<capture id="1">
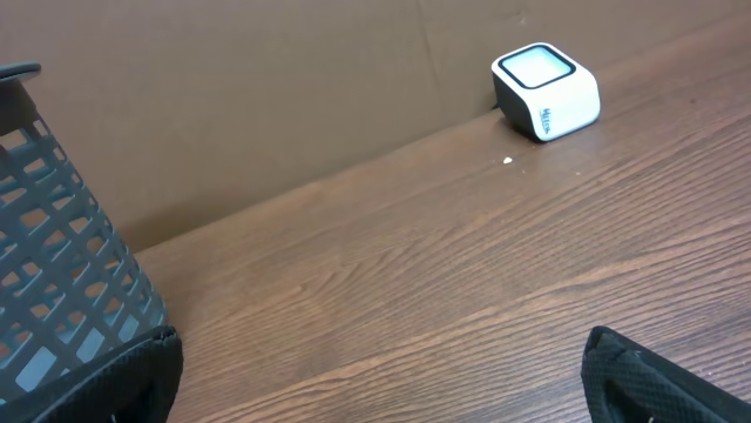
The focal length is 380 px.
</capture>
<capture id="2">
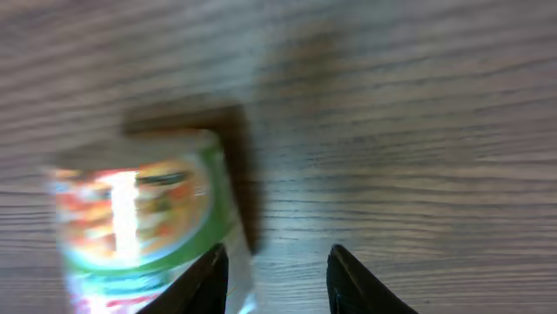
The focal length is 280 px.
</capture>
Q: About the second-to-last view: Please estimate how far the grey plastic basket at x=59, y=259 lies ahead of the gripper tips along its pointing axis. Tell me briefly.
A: Around 146 mm to go.
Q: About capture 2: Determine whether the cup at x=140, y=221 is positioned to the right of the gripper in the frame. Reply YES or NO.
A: NO
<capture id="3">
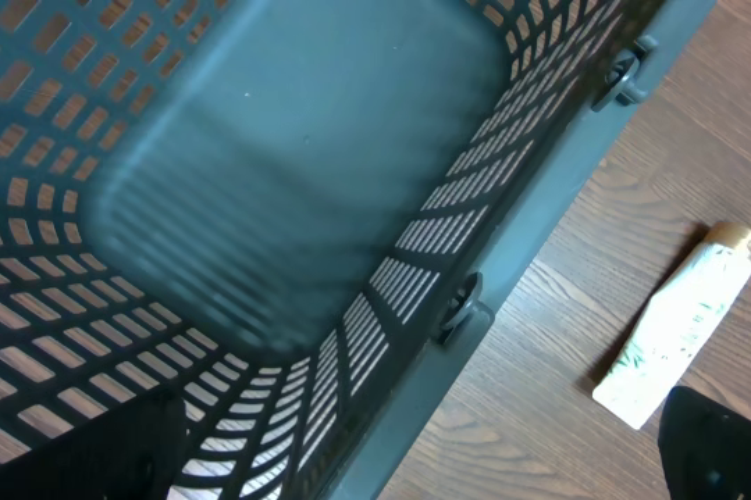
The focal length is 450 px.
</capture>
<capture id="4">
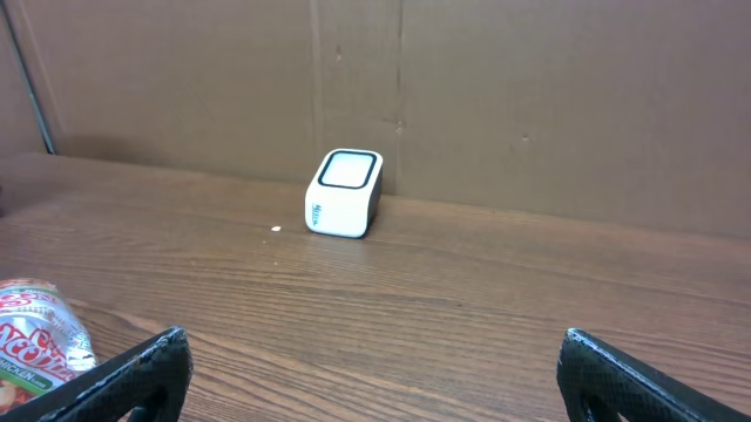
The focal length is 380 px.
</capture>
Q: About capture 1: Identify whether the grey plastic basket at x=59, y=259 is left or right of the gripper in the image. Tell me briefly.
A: I'd say left.
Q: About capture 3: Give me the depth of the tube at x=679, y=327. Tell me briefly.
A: It's roughly 426 mm from the lens.
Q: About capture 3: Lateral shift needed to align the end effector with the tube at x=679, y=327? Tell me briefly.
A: For the tube at x=679, y=327: 249 mm to the right.
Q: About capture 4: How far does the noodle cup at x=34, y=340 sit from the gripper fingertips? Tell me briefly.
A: 260 mm away.
